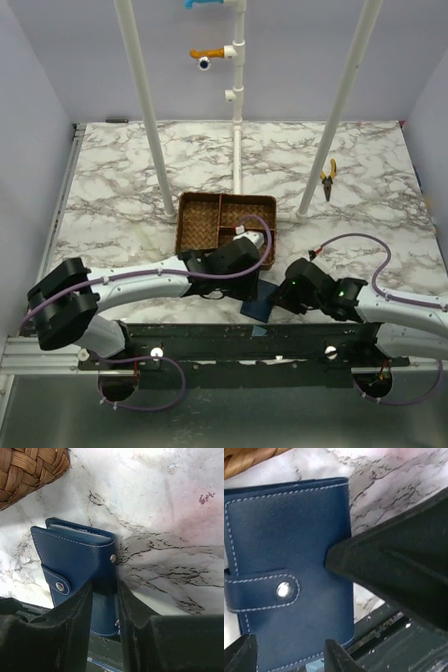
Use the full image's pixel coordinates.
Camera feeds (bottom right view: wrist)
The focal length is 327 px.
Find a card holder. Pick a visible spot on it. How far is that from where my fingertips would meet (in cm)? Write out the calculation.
Where the fingertips would meet: pixel (287, 647), depth ~ 14.9 cm
Card holder: pixel (282, 544), depth ~ 17.3 cm
Forward = object depth - fingertip depth = 17.3 - 14.9 = 2.4 cm
Right of the fingertips ~ -0.3 cm
Down from the fingertips ~ -5.2 cm
Straight-line distance = sqrt(forward**2 + right**2 + down**2) = sqrt(2.4**2 + (-0.3)**2 + (-5.2)**2) = 5.7 cm
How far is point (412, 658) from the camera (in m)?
0.272
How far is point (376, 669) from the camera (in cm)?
26.1
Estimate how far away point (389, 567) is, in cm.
16.7
